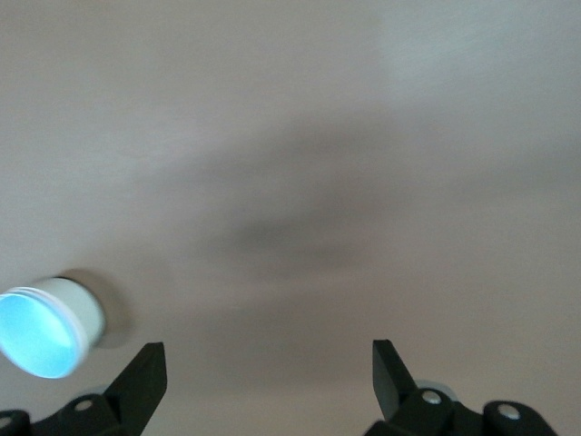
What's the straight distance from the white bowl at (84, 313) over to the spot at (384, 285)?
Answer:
366 mm.
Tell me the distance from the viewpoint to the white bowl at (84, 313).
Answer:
436 mm.
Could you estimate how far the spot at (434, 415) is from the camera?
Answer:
96 mm.
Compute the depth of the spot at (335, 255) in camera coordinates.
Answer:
360 mm.
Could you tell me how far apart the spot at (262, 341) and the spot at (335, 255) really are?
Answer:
149 mm.
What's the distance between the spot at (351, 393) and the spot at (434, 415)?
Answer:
355 mm.
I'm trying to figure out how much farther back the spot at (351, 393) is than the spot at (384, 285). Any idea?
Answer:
56 mm.
